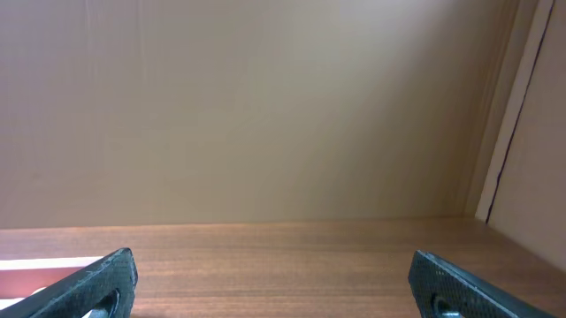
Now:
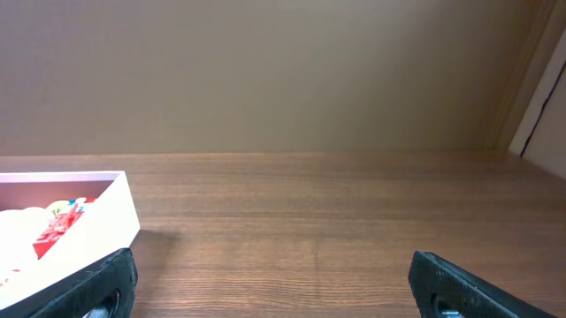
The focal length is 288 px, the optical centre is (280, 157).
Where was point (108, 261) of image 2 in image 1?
on the gripper
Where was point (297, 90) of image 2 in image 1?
[279, 166]
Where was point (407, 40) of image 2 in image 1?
[375, 122]
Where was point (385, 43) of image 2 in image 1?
[356, 125]
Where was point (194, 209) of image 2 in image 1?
[179, 289]
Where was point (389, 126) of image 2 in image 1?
[365, 197]
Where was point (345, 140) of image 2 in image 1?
[325, 210]
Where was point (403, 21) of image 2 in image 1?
[371, 107]
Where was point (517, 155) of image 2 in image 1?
[483, 221]
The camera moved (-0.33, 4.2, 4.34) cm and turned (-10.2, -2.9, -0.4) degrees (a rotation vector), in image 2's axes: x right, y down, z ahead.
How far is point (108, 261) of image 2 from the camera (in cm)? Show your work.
Match in image 1: it moves with the camera, so can't triangulate
Depth ~ 7.9 cm
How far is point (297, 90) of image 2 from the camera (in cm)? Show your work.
Match in image 1: (279, 166)
Lens distortion: small
With the camera's turn undone = (279, 166) rotated by (10.2, 2.9, 0.4) degrees = (294, 114)
Parallax in y = 114 - 90 = 24 px
Pixels from centre = 114 - 157 = -43 px
Depth = (focal length * move down - pixels from centre * move ahead) / parallax = (288 * 4.2 - (-43) * 4.34) / 24 = (1209.6 - (-186.62)) / 24 = 1396.22 / 24 = 58.2 cm
